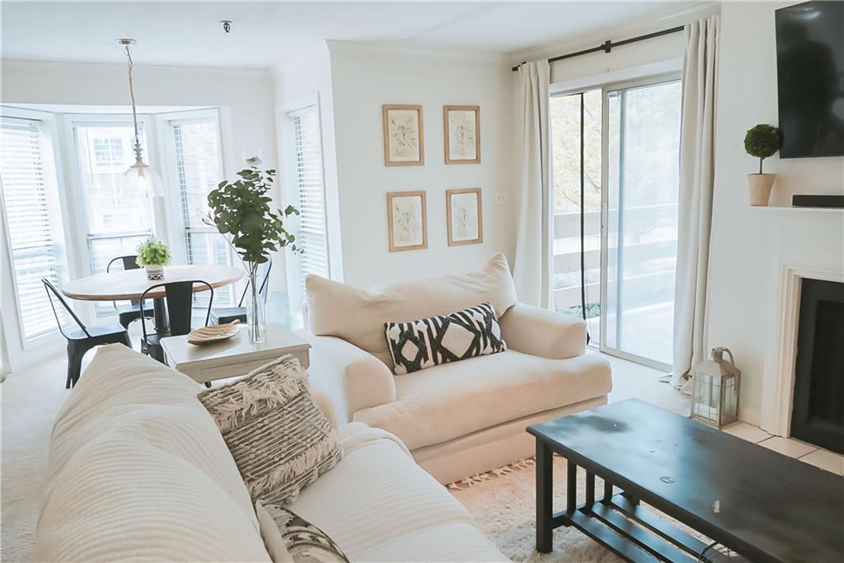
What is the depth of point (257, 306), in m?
2.85
